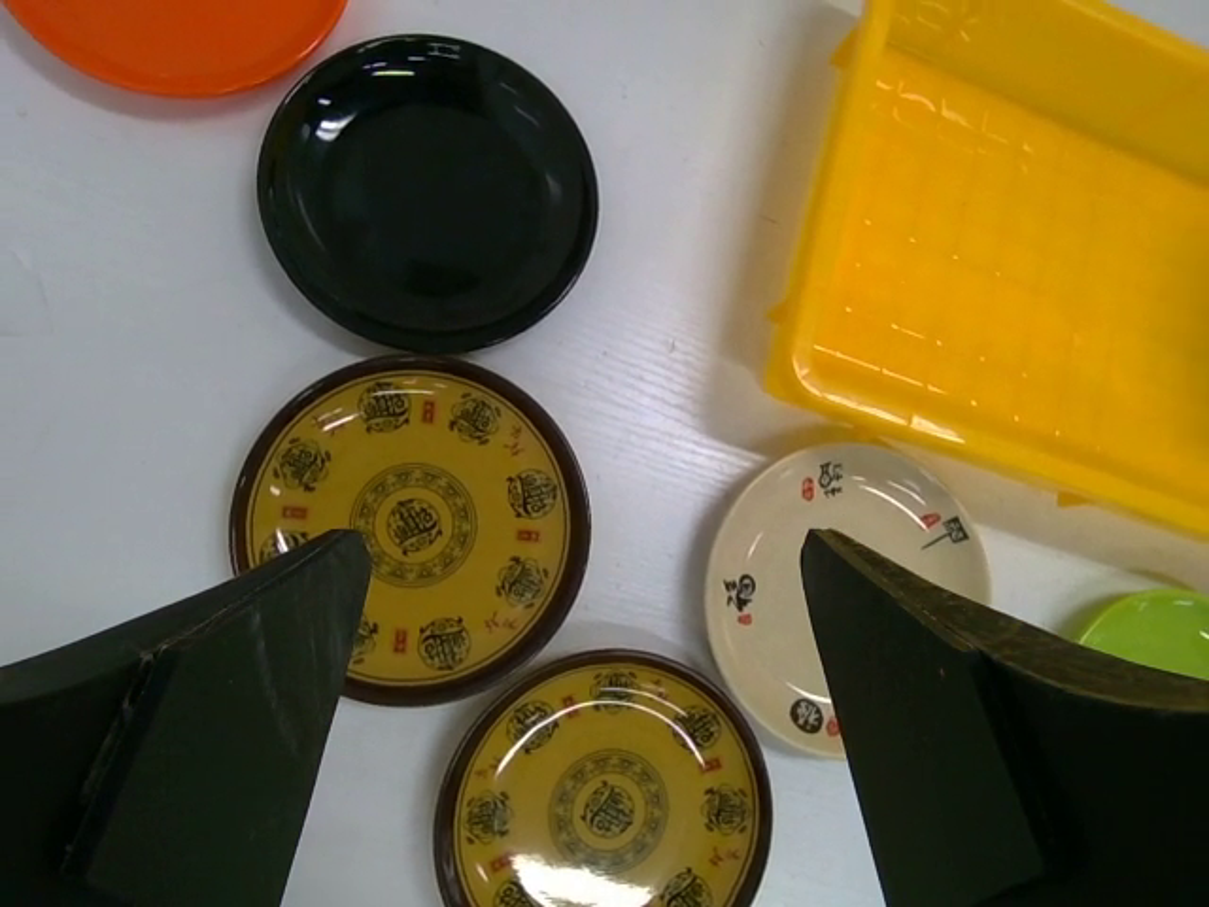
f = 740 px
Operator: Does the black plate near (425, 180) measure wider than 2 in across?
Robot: yep
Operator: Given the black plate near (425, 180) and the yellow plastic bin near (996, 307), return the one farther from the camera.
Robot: yellow plastic bin
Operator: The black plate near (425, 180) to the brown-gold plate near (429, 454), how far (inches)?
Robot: 5.0
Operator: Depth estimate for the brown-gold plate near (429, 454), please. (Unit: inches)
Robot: 13.2
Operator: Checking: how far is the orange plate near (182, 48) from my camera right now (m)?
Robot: 0.327
